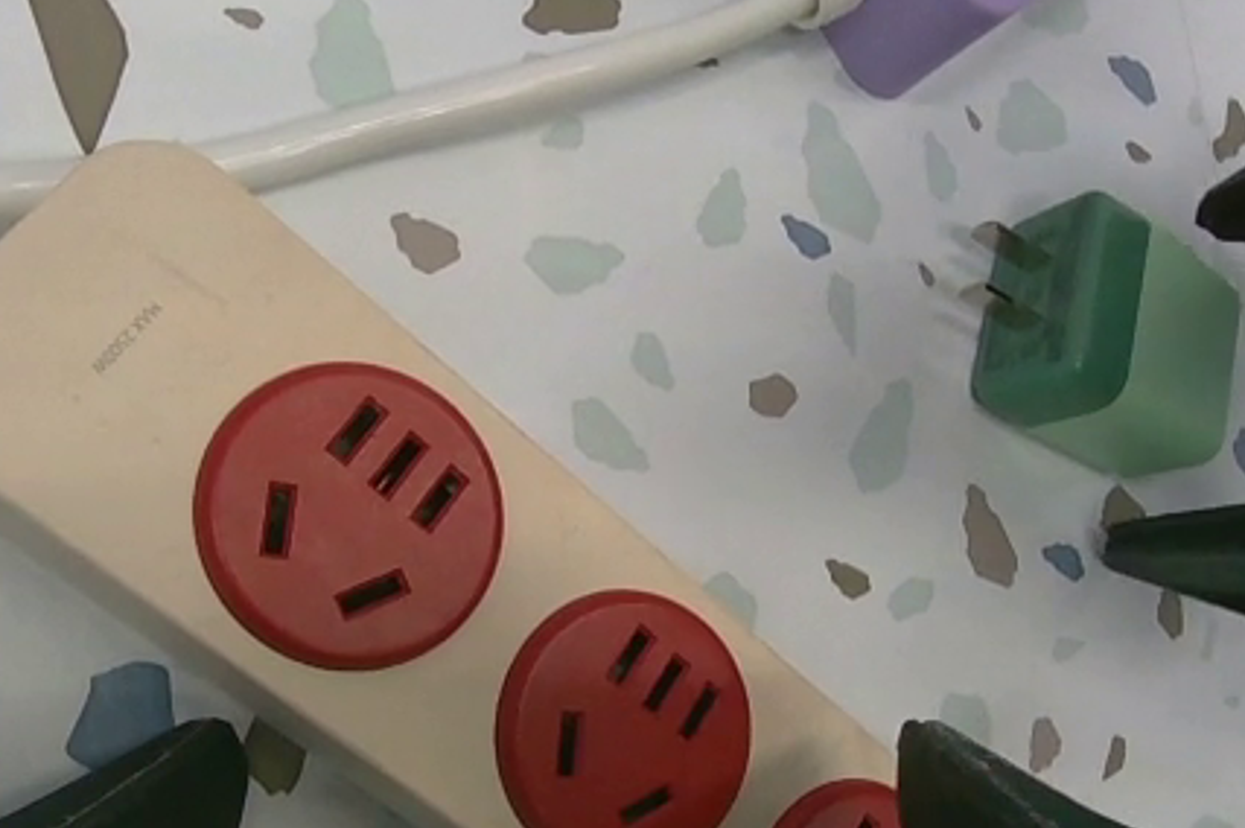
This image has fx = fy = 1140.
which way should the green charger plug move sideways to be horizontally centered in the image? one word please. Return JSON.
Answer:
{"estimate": "left"}
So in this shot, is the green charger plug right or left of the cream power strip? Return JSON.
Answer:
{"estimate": "right"}
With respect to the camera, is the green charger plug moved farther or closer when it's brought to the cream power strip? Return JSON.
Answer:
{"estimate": "closer"}
